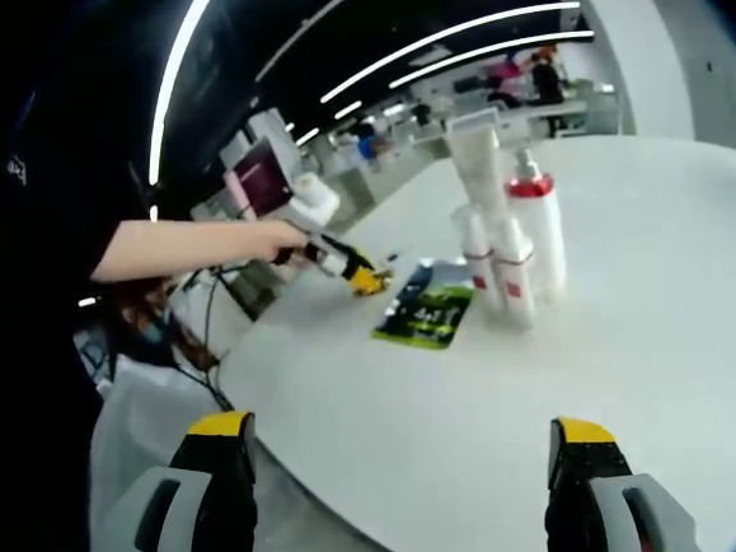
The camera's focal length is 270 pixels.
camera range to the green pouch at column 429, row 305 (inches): 12.9
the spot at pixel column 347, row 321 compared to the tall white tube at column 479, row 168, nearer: tall white tube at column 479, row 168
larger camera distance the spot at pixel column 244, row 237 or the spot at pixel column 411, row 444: spot at pixel column 244, row 237
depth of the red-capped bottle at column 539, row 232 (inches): 7.8
